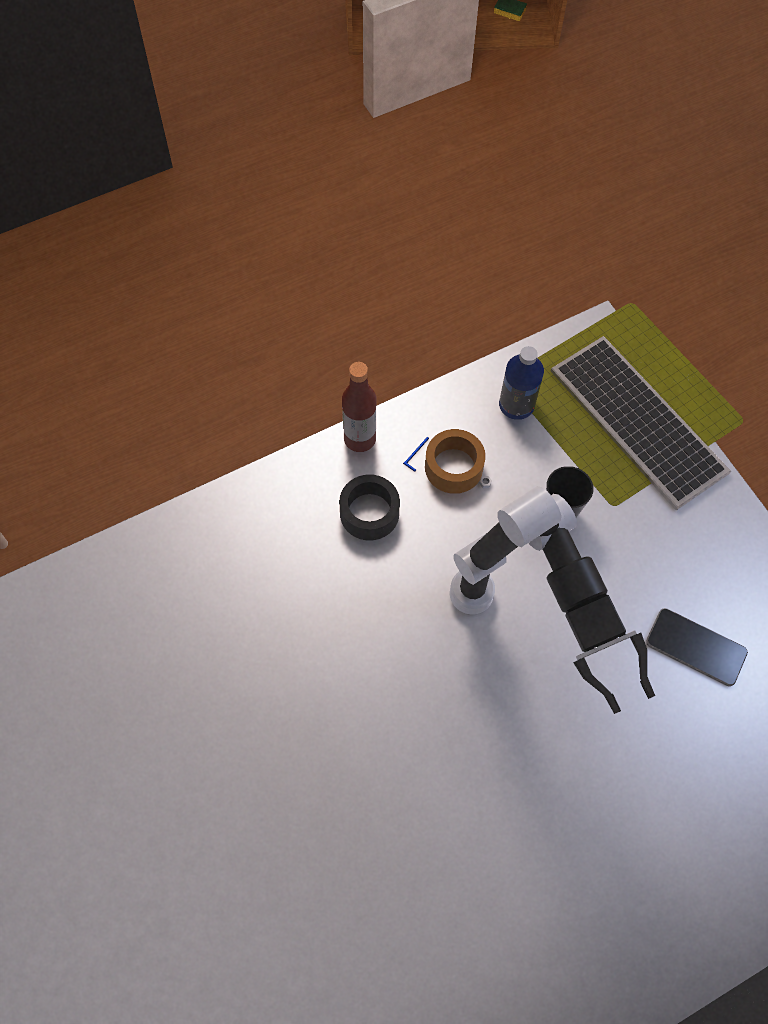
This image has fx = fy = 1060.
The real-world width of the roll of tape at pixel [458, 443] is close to 0.10 m.
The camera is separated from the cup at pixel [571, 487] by 1.87 m.
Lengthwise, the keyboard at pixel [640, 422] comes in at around 0.35 m.
